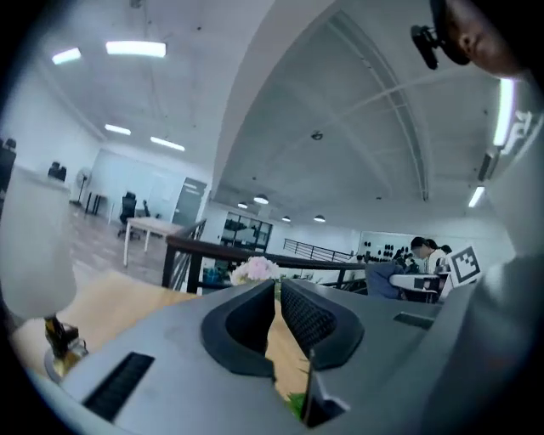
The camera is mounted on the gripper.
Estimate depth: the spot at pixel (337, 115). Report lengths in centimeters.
187.1 cm
